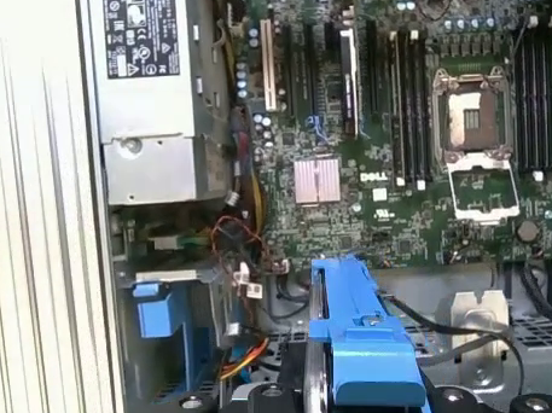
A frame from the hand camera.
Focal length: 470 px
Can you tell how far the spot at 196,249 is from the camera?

0.412 m.

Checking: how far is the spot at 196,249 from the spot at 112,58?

0.165 m.

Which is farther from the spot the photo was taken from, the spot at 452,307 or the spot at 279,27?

The spot at 279,27.

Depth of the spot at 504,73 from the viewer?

0.451 m.

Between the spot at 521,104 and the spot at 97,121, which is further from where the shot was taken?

The spot at 521,104.

